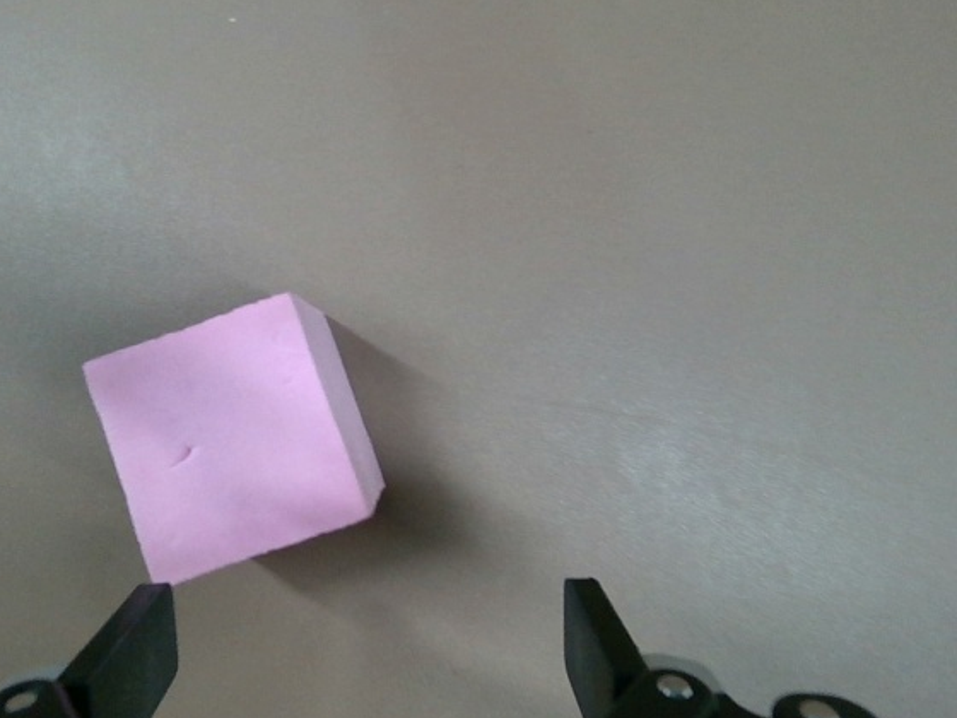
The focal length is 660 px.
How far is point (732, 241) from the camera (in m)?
0.232
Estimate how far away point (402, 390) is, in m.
0.231
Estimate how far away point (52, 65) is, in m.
0.245
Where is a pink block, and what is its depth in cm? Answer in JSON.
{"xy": [241, 447], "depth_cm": 17.2}
